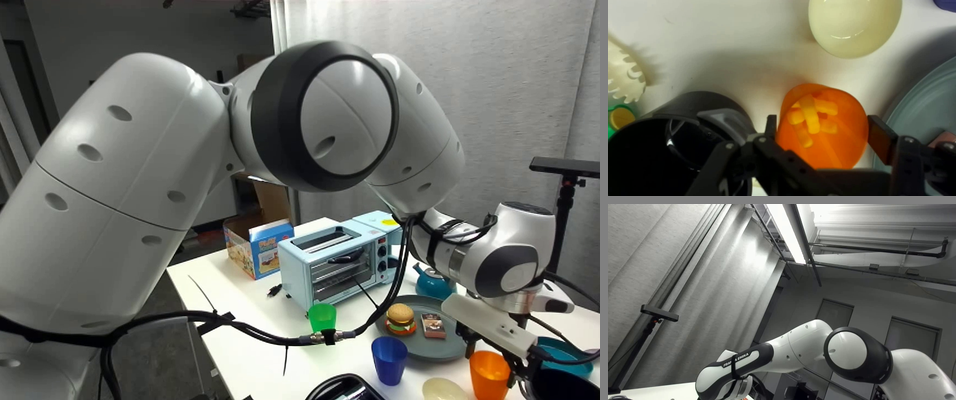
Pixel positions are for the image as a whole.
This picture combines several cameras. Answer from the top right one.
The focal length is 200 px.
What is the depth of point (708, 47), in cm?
20.3
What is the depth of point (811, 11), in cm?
16.7
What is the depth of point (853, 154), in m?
0.161
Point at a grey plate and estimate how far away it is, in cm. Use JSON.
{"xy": [915, 114], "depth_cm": 24.1}
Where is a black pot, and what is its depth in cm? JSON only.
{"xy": [700, 102], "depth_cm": 17.9}
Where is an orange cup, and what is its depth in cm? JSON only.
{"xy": [841, 147], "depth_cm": 16.7}
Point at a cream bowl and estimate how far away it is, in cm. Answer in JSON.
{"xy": [854, 30], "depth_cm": 19.2}
